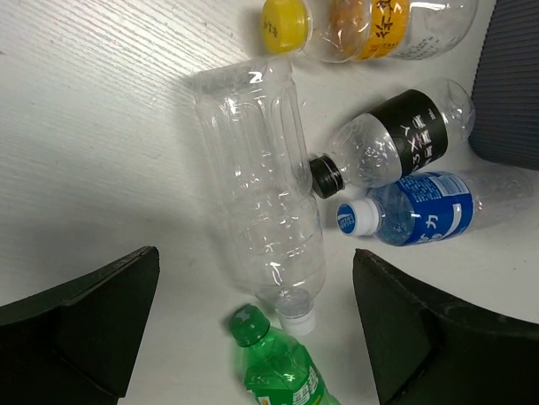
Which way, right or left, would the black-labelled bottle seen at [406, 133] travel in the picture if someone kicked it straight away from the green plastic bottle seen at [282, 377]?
right

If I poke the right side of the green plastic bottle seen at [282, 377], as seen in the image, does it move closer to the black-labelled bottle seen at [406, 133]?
no

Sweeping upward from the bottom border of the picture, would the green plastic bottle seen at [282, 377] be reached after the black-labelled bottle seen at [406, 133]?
no

